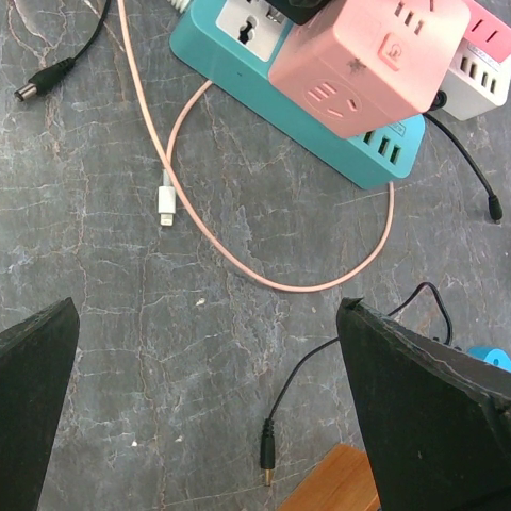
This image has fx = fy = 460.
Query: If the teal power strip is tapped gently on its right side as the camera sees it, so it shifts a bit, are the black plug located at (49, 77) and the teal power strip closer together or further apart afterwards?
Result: closer together
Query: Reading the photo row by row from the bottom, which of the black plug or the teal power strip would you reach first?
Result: the teal power strip
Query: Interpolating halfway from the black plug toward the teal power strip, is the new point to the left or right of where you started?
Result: right
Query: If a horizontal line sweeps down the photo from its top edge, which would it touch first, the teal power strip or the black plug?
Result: the black plug
